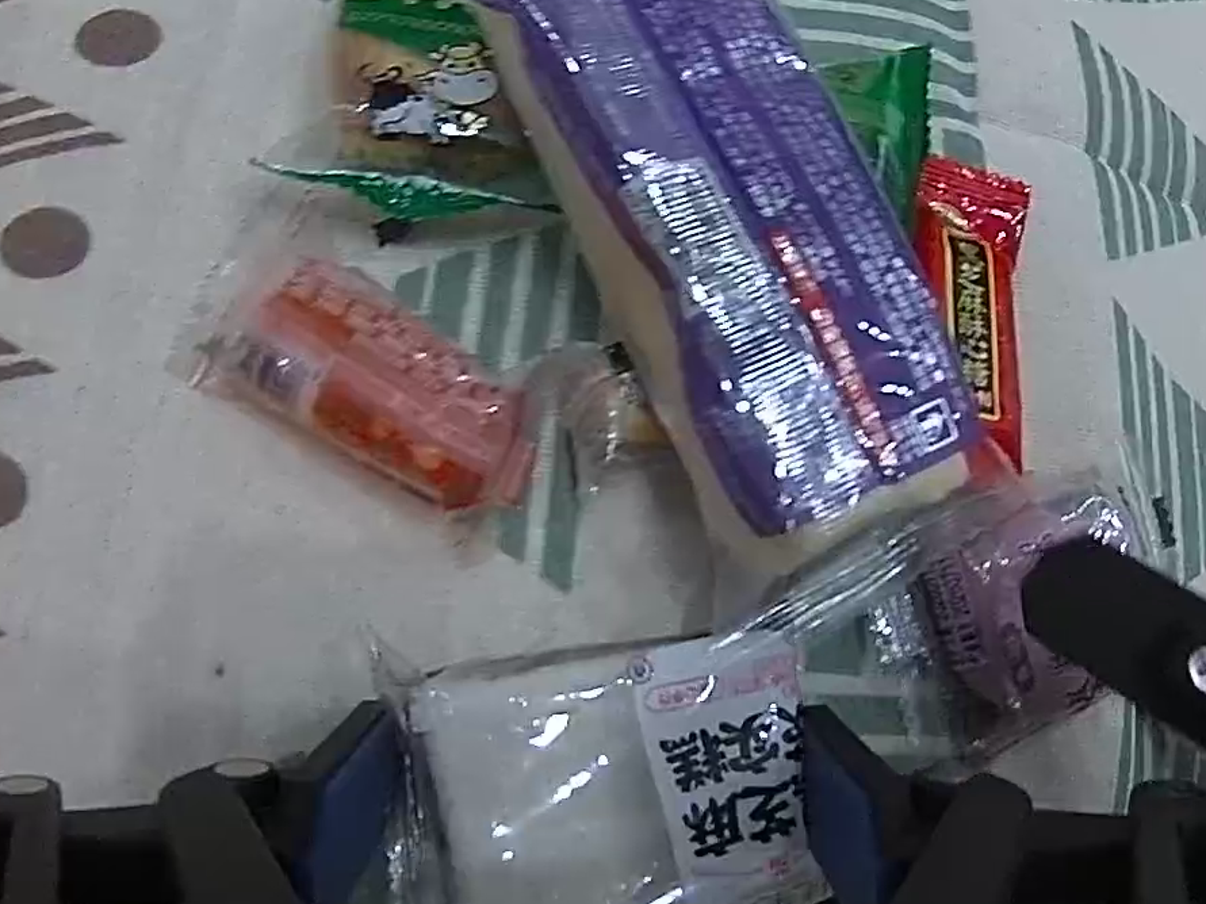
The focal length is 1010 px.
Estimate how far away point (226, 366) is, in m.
0.17
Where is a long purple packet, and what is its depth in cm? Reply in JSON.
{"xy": [720, 232], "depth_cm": 14.4}
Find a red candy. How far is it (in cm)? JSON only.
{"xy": [976, 298], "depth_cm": 18.7}
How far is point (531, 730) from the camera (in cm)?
13.4
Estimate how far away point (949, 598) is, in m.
0.17
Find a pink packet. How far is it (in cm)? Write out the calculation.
Pixel: (360, 382)
Endpoints: (343, 451), (412, 314)
Size in pixels = sqrt((412 - 343)**2 + (451 - 314)**2) = 153 px
Actual size ~ 2.5 cm
Depth = focal length * actual size / size in pixels = 1010 * 2.5 / 153 = 16.5 cm
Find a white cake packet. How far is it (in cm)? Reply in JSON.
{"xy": [585, 826], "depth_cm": 13.3}
